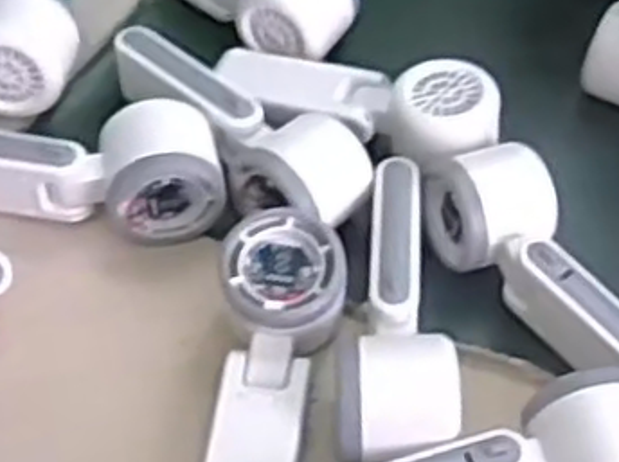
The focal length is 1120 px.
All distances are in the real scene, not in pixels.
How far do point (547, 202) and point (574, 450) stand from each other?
0.458 feet

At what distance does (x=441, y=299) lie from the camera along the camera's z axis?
58.0 centimetres

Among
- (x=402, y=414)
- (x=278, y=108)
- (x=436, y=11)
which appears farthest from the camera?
(x=436, y=11)

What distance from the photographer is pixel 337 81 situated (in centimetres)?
63.2

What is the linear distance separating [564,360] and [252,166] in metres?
0.183

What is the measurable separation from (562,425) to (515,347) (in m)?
0.085

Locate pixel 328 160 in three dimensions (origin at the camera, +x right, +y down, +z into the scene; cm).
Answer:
(1.0, -3.6, 58.2)

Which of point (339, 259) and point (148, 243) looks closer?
point (339, 259)

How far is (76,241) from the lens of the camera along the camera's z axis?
0.591 m

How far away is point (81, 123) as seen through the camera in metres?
0.664

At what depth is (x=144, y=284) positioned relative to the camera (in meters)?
0.578

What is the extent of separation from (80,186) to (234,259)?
0.099m

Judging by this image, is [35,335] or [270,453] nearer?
[270,453]

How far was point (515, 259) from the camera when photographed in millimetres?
554

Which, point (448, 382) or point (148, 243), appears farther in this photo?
point (148, 243)

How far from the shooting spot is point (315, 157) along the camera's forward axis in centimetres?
58.3

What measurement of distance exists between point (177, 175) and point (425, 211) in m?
0.130

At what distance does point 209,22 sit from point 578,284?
28.7cm

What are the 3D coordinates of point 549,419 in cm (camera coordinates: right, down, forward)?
(10.7, 8.4, 49.2)

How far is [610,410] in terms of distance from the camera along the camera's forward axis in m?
0.476

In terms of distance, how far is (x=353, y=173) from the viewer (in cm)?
58.0

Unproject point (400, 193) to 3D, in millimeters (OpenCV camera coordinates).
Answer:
(46, -19, 571)

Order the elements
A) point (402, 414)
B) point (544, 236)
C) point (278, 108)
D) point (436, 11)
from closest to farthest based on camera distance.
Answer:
point (402, 414) < point (544, 236) < point (278, 108) < point (436, 11)
